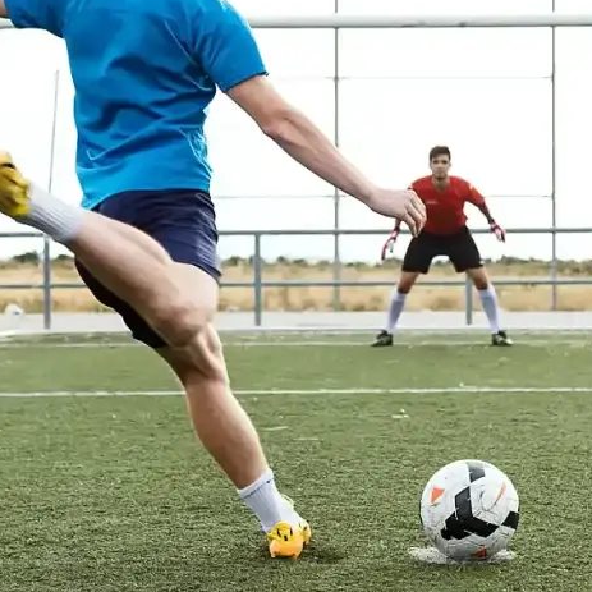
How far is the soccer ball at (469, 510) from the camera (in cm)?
307.4
